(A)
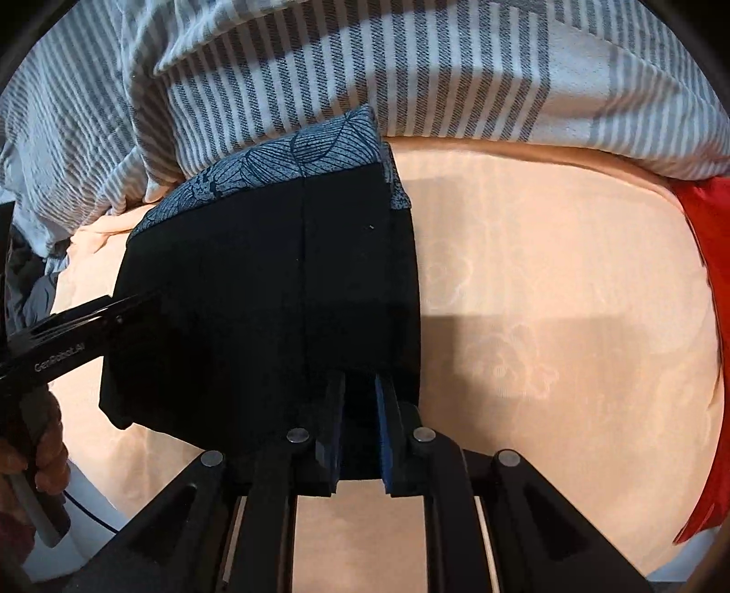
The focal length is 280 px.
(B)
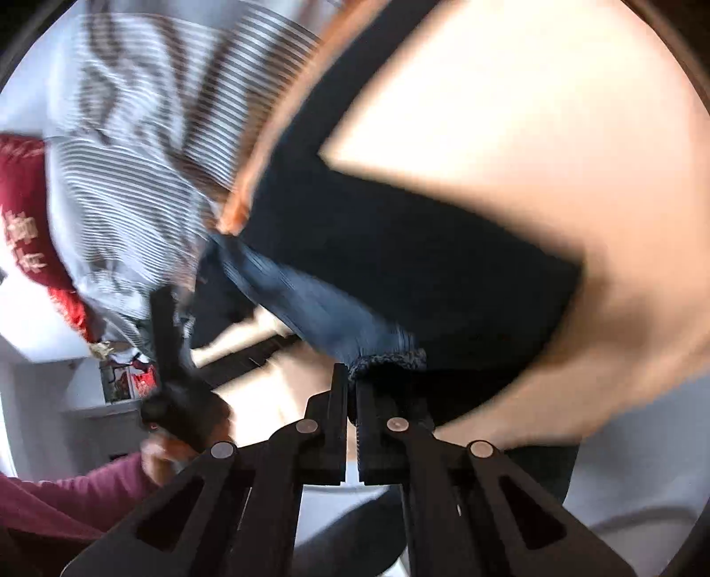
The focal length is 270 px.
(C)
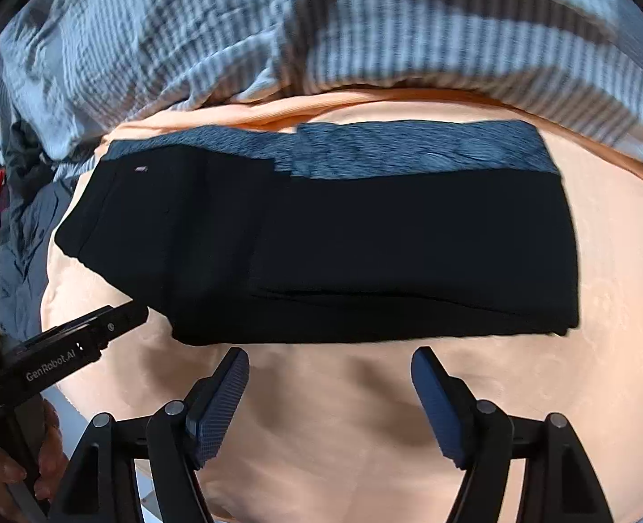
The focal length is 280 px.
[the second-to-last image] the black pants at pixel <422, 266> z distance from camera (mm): 193
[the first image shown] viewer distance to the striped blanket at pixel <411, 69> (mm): 126
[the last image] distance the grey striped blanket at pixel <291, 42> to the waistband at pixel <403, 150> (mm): 152
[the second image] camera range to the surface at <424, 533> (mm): 42
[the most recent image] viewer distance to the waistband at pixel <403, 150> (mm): 170
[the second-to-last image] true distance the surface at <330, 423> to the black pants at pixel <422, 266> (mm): 138
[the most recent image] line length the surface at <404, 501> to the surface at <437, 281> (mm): 161
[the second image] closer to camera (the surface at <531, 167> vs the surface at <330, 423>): surface at <330, 423>
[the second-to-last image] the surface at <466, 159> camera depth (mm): 166
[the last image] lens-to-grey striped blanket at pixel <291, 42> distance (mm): 194
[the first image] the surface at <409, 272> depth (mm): 141
